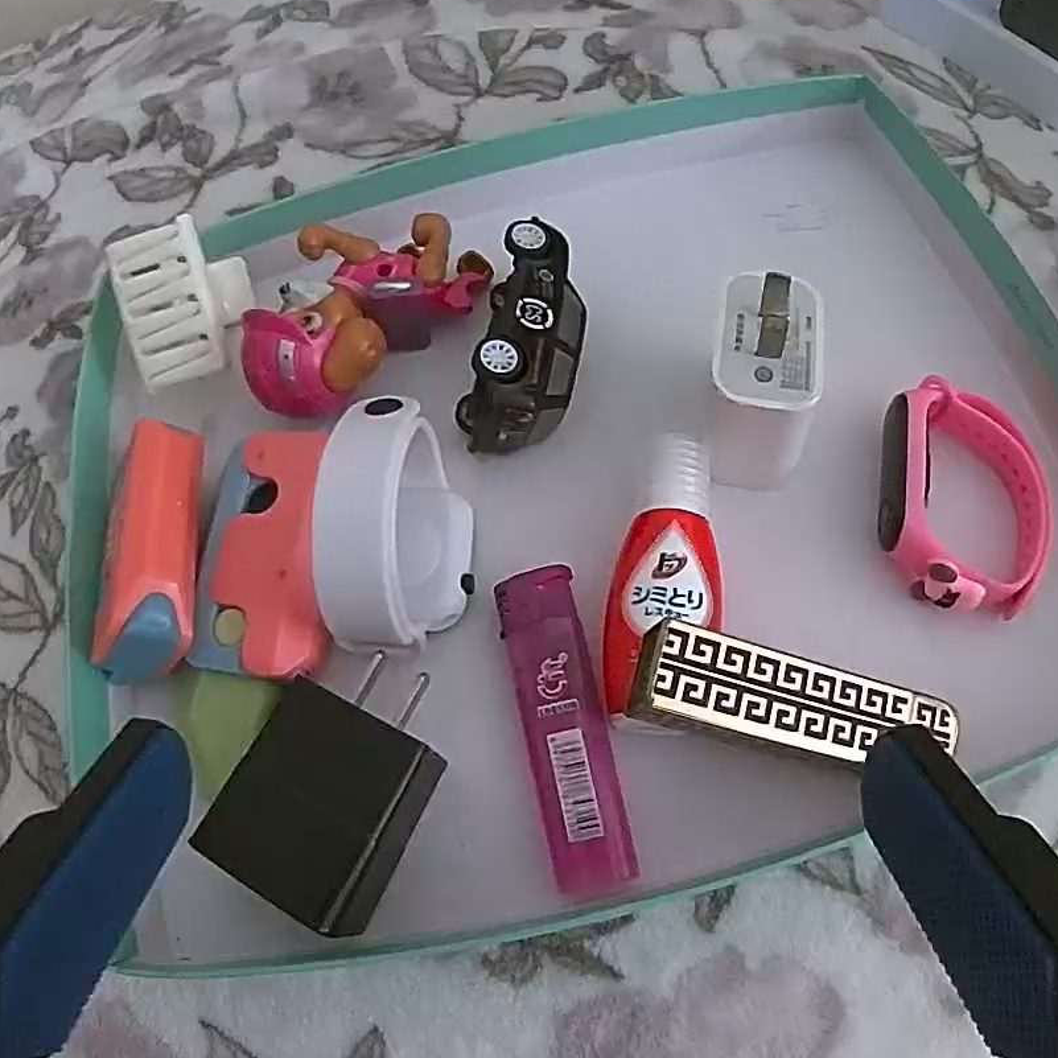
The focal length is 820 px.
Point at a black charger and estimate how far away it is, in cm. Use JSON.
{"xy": [321, 814], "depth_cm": 16.4}
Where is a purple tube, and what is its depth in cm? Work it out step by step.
Pixel: (565, 728)
Edges: (525, 741), (606, 724)
Size in the image = sqrt((606 - 525)**2 + (741 - 724)**2) = 83 px
Actual size ~ 1.9 cm
Depth = focal length * actual size / size in the image = 820 * 1.9 / 83 = 18.8 cm
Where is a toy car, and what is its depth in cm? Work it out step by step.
Pixel: (526, 338)
Edges: (486, 330), (580, 356)
Size in the image = sqrt((580 - 486)**2 + (356 - 330)**2) = 98 px
Actual size ~ 2.6 cm
Depth = focal length * actual size / size in the image = 820 * 2.6 / 98 = 21.8 cm
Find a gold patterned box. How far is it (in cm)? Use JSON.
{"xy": [783, 702], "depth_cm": 16.1}
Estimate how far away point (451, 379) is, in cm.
24.5
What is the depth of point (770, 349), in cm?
18.6
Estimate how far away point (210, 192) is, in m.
0.312
